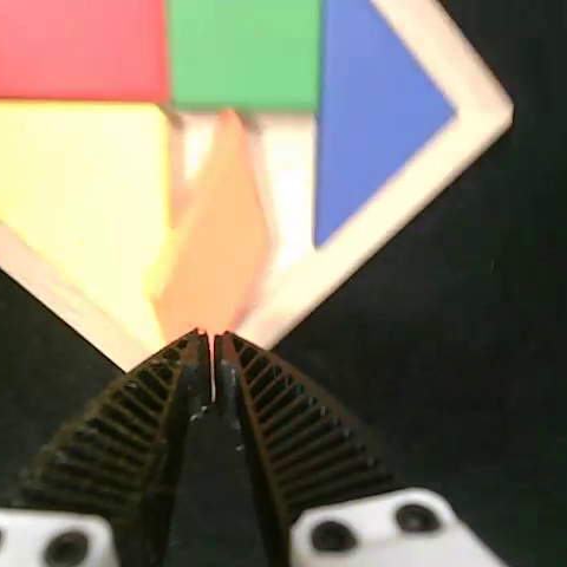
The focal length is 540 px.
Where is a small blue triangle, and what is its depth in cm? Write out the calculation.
Location: (380, 105)
Edges: (319, 121), (440, 127)
Apparent size = √((440 - 319)² + (127 - 121)²) = 121 px
True size ≈ 3.3 cm
Distance from the camera = focal length × true size / apparent size = 540 × 3.3 / 121 = 14.7 cm
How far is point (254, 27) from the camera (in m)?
0.130
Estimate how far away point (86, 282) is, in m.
0.148
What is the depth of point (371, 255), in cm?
15.6
